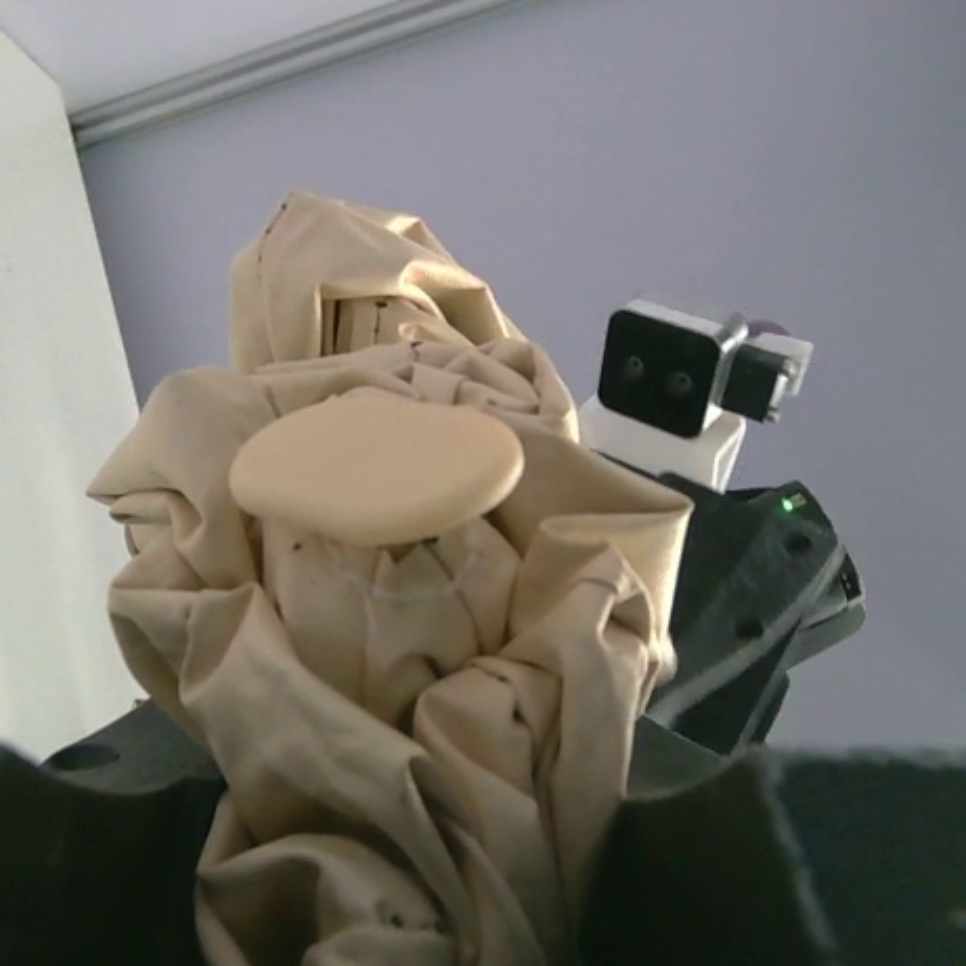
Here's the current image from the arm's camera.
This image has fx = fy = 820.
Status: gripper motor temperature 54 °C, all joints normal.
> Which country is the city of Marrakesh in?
Marrakesh is in Morocco.
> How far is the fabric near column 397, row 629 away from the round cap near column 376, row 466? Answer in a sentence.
The vector from the fabric near column 397, row 629 to the round cap near column 376, row 466 has a length of 1.7 cm.
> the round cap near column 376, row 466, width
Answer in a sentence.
Width-wise, the round cap near column 376, row 466 comes in at 2.9 cm.
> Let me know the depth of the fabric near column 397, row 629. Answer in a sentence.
The fabric near column 397, row 629 is at a depth of 8.3 cm.
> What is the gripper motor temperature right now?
54 °C
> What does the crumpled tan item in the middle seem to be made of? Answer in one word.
Fabric
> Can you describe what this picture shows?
A bundle of wrinkled tan fabric with a smooth oval piece on it sits between dark gripper jaws, with a black and white device and a plain pale wall behind it.
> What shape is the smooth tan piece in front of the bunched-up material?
A flat oval disc
